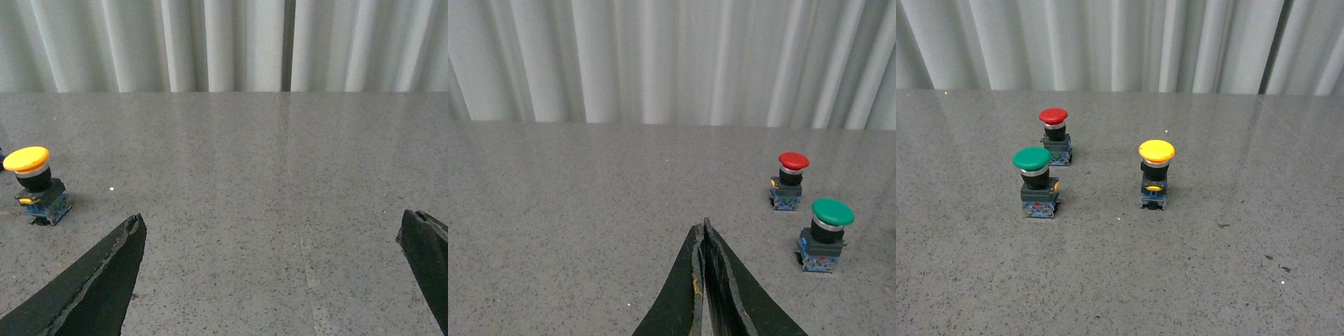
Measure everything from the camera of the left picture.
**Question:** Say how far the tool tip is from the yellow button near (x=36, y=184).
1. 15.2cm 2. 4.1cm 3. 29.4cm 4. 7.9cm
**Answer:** 3

